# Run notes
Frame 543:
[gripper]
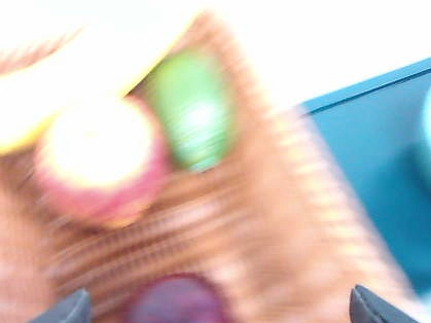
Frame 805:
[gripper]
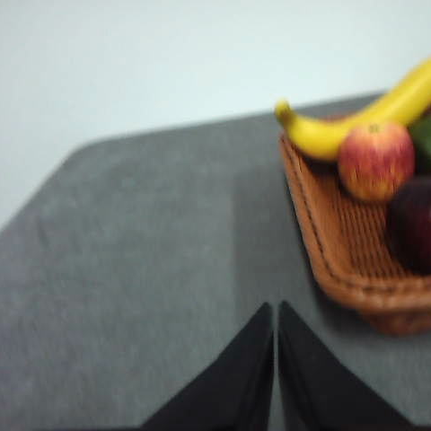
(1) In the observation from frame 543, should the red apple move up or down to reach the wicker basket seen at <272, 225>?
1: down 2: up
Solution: 1
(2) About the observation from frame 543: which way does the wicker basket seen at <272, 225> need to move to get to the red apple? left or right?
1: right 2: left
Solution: 2
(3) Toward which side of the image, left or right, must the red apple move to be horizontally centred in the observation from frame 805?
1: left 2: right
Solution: 1
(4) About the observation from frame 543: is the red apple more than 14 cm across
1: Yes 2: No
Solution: 2
